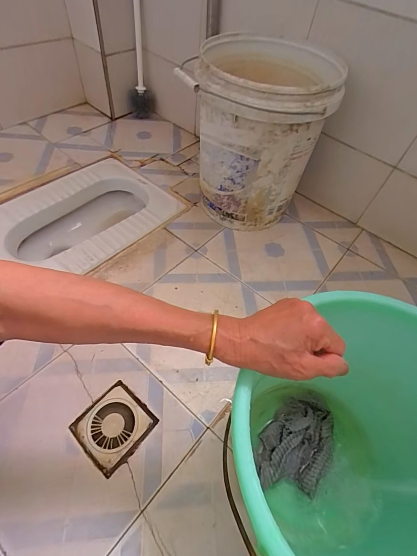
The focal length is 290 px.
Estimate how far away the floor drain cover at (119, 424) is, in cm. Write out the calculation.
Edges: (85, 455), (143, 402)
Real size: about 13.6 cm
Size in pixels = sqrt((143 - 85)^2 + (455 - 402)^2) = 79 px
Distance = focal length * real size / size in pixels = 290 * 13.6 / 79 = 49.9 cm
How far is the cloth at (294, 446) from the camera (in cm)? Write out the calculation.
Edges: (310, 393), (310, 498)
Real size: about 17.1 cm
Size in pixels = 498 - 393 = 105 px
Distance = focal length * real size / size in pixels = 290 * 17.1 / 105 = 47.2 cm
